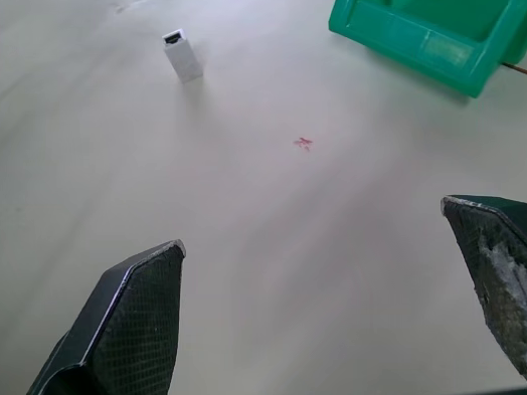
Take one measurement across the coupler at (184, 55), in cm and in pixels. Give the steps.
Actual span ≈ 2.0 cm
Opposite edges: (170, 63), (193, 51)
Apparent span = √((193 - 170)² + (63 - 51)²) = 26 px
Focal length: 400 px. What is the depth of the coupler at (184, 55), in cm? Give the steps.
Depth = focal length × actual span / apparent span = 400 × 2.0 / 26 = 30.8 cm
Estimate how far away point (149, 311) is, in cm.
7.8
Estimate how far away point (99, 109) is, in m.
0.31
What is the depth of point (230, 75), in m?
0.31
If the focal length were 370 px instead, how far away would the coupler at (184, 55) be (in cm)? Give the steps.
Depth = focal length × actual span / apparent span = 370 × 2.0 / 26 = 28.5 cm
